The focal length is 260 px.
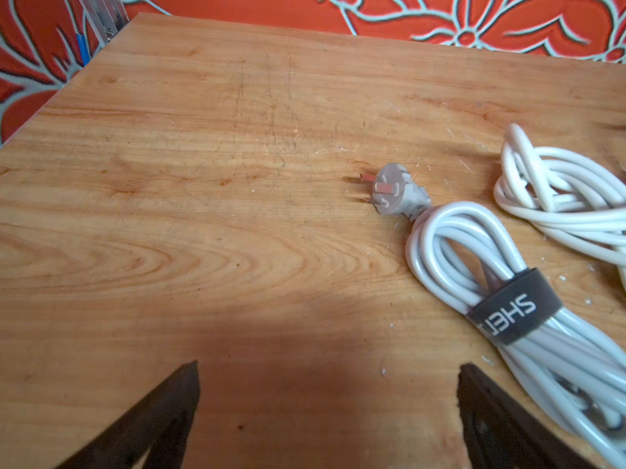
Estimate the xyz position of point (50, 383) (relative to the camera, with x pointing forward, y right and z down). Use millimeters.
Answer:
(134, -127, 67)

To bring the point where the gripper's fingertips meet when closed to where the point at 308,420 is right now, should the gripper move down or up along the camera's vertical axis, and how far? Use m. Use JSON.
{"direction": "down", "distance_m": 0.036}

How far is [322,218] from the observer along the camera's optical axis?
0.623ft

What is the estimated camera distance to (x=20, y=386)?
0.439 ft

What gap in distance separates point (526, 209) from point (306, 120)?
19.0cm

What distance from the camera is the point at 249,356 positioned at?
14.3 cm

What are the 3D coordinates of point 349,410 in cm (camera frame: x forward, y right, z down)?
(13.1, 1.8, 8.1)

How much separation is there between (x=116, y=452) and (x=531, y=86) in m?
0.443

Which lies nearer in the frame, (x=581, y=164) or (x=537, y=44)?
(x=581, y=164)

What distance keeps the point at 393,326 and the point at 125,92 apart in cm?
31.2

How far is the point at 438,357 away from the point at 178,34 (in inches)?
16.73

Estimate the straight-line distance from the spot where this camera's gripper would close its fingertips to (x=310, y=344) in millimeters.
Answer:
51

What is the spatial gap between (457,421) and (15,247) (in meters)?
0.271

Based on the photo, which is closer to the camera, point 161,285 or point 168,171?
point 161,285

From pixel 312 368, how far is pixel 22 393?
138 millimetres

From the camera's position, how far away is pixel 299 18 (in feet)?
1.135

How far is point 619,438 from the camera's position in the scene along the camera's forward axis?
0.110 m

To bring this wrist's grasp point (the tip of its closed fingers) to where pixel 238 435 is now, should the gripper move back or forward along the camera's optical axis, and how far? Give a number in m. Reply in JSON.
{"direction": "forward", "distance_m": 0.029}

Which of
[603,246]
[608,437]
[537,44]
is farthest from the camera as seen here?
[537,44]

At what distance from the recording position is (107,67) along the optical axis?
28.3 centimetres

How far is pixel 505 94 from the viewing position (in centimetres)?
28.8

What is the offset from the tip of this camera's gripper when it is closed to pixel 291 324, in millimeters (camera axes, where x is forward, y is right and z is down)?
(55, -16, 0)

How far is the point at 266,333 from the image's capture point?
0.149 meters

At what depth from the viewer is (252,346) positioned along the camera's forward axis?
5.73 inches

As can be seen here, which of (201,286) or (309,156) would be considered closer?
(201,286)

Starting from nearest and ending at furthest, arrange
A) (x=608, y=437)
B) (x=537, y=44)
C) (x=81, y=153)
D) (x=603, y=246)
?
(x=608, y=437)
(x=603, y=246)
(x=81, y=153)
(x=537, y=44)

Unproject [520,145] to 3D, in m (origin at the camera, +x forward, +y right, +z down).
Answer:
(0.166, 0.137, -0.055)
